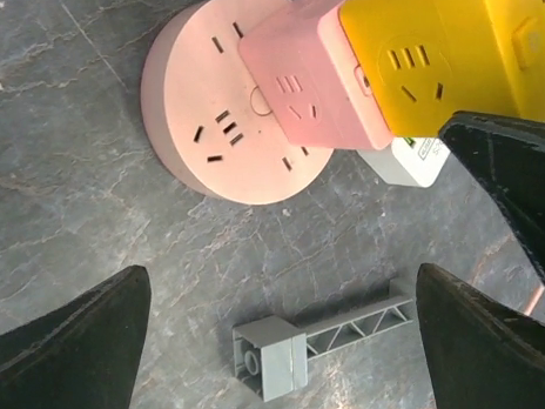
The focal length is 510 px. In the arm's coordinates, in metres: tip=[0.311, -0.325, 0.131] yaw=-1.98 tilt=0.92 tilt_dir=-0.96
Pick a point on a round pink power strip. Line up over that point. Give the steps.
Round pink power strip: pixel (226, 151)
Where the gripper would land: (142, 226)
Error right in the image ≈ 0.031 m
Error up in the image ≈ 0.036 m
Image right, in the arm's axes = (cos(yaw), sin(yaw)) = (cos(-1.98), sin(-1.98)) = (-0.398, -0.917)
Image up, in the arm's axes = (-sin(yaw), cos(yaw)) = (0.917, -0.398)
Move = error right * image right + error up * image up = 0.031 * (-0.398, -0.917) + 0.036 * (0.917, -0.398) = (0.021, -0.043) m
Target = tip + move = (0.311, -0.325) + (0.021, -0.043) = (0.332, -0.368) m
Distance to move = sqrt(0.021^2 + (-0.043)^2) = 0.048 m
Lined up before the move (within 0.02 m)? 0.048 >= 0.02, so no
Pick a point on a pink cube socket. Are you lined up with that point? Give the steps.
Pink cube socket: pixel (298, 57)
Where the gripper would land: (142, 226)
Error right in the image ≈ 0.040 m
Error up in the image ≈ 0.073 m
Image right, in the arm's axes = (cos(yaw), sin(yaw)) = (cos(-1.98), sin(-1.98)) = (-0.398, -0.917)
Image up, in the arm's axes = (-sin(yaw), cos(yaw)) = (0.917, -0.398)
Move = error right * image right + error up * image up = 0.040 * (-0.398, -0.917) + 0.073 * (0.917, -0.398) = (0.051, -0.066) m
Target = tip + move = (0.311, -0.325) + (0.051, -0.066) = (0.362, -0.391) m
Distance to move = sqrt(0.051^2 + (-0.066)^2) = 0.083 m
Lined up (within 0.02 m)? 0.083 >= 0.02, so no
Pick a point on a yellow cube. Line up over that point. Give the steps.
Yellow cube: pixel (471, 27)
Where the gripper would land: (142, 226)
Error right in the image ≈ 0.053 m
Error up in the image ≈ 0.073 m
Image right, in the arm's axes = (cos(yaw), sin(yaw)) = (cos(-1.98), sin(-1.98)) = (-0.398, -0.917)
Image up, in the arm's axes = (-sin(yaw), cos(yaw)) = (0.917, -0.398)
Move = error right * image right + error up * image up = 0.053 * (-0.398, -0.917) + 0.073 * (0.917, -0.398) = (0.046, -0.078) m
Target = tip + move = (0.311, -0.325) + (0.046, -0.078) = (0.357, -0.403) m
Distance to move = sqrt(0.046^2 + (-0.078)^2) = 0.091 m
Lined up before the move (within 0.02 m)? 0.091 >= 0.02, so no
